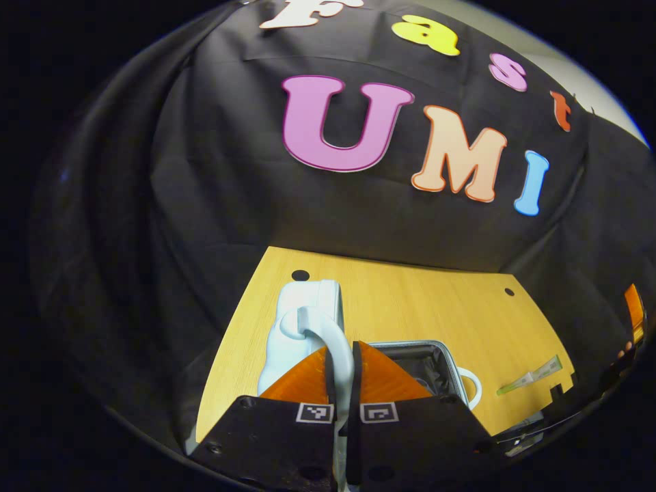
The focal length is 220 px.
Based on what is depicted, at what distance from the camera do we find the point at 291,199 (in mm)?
484

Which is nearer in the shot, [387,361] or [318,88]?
[387,361]

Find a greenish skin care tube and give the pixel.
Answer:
(530, 376)

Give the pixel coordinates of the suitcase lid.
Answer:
(299, 321)

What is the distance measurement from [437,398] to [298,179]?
1.526 feet

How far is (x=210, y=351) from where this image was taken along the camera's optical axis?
828mm

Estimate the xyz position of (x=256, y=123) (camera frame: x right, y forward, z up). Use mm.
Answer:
(-149, 358, 278)

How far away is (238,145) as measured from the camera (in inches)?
15.57

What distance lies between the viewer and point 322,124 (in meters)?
0.36

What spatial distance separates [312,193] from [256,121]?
8.65 inches

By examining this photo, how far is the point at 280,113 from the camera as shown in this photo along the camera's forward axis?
13.60 inches

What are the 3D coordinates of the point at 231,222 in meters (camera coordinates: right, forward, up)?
(-0.255, 0.532, 0.070)

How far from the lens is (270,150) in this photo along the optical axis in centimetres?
40.3

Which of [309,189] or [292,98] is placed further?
[309,189]

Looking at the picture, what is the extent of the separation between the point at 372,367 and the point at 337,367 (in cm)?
1.9

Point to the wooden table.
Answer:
(429,307)

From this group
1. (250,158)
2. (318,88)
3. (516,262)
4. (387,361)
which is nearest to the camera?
(387,361)

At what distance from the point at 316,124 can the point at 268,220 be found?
0.28m

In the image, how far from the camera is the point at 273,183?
1.496 ft

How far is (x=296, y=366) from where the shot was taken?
3.91 inches
